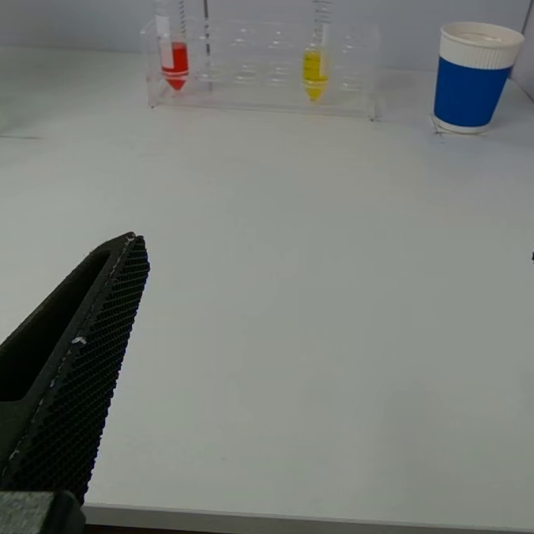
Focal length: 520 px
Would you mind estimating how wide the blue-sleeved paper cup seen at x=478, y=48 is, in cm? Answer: around 6.2cm
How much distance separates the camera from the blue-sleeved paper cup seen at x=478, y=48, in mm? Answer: around 457mm
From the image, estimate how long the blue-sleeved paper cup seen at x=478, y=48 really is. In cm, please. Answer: around 11.0cm
